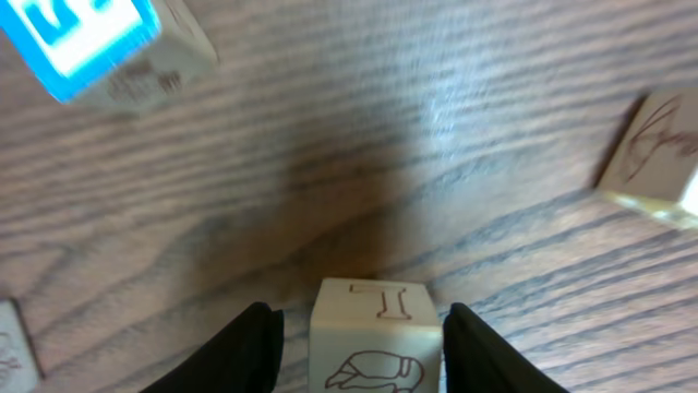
Which object has the greater depth, point (334, 80) or point (147, 58)?
point (334, 80)
Point (285, 19) is how far from the camera?
approx. 10.1 cm
For the log: distance between point (334, 80) and point (57, 141)?
approx. 8.9 cm
Under 20 cm from the camera, point (82, 165)? Return a boolean.
true
depth from camera for point (57, 141)
approx. 11.0 cm
For this image, determine the depth of point (554, 189).
approx. 10.3 cm
Camera distance of point (154, 336)?
approx. 11.6 cm
Point (285, 19) from point (554, 189), distance?
approx. 9.2 cm
